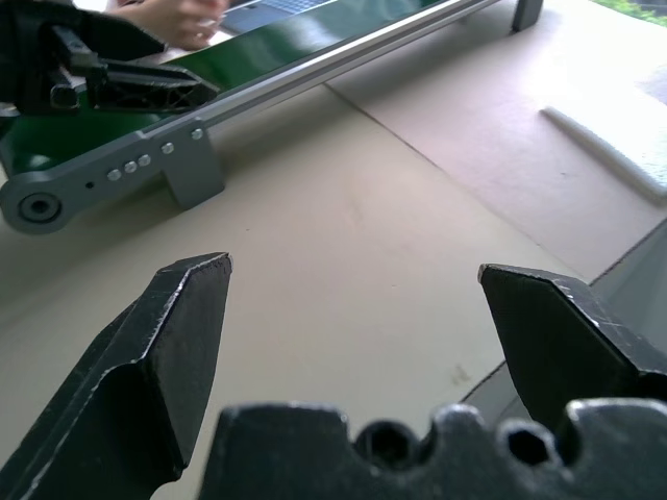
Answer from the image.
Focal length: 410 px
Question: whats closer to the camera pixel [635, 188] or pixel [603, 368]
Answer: Pixel [603, 368]

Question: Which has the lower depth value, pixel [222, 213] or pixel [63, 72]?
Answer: Pixel [63, 72]

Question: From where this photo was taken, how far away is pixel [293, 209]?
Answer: 32.3 cm

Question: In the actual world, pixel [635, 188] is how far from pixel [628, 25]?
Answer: 31.3 cm

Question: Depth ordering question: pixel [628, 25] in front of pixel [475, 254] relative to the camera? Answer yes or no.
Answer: No

